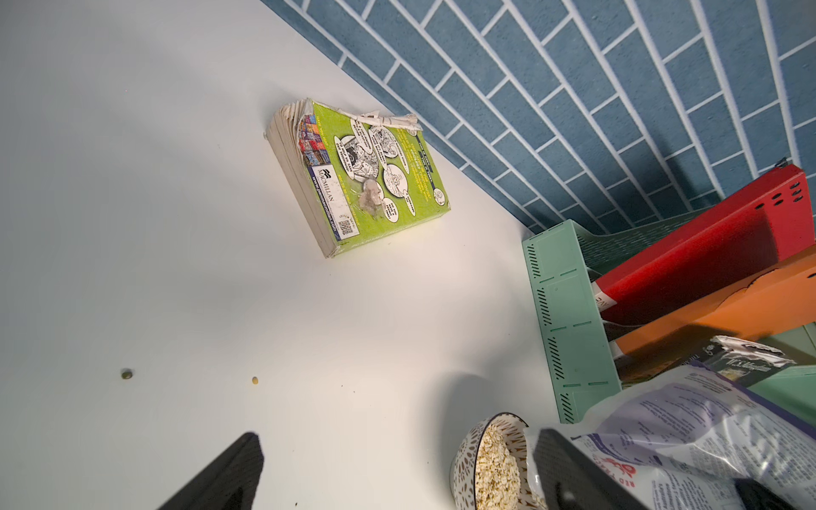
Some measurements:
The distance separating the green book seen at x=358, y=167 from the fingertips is 9.3 in.
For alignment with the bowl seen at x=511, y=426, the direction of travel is right.
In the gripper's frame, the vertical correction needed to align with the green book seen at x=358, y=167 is 1.9 in up.
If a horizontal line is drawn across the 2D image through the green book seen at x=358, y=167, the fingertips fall below it.
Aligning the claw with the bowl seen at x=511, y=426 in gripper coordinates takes 4.3 in right and 6.3 in down.
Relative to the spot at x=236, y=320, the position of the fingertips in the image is lower.
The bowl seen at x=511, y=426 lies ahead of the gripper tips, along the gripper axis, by 4.8 in.
